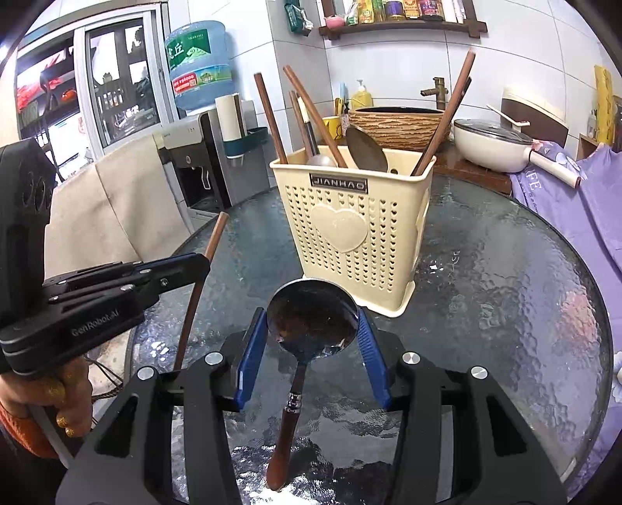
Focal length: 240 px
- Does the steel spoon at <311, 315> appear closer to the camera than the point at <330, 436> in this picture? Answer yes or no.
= Yes
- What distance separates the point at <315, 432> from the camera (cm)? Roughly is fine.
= 16
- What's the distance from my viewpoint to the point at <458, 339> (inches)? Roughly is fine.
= 8
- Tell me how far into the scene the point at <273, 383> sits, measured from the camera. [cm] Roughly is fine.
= 20
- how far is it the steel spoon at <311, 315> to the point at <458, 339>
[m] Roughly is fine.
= 0.19
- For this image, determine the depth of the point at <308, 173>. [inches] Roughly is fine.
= 8
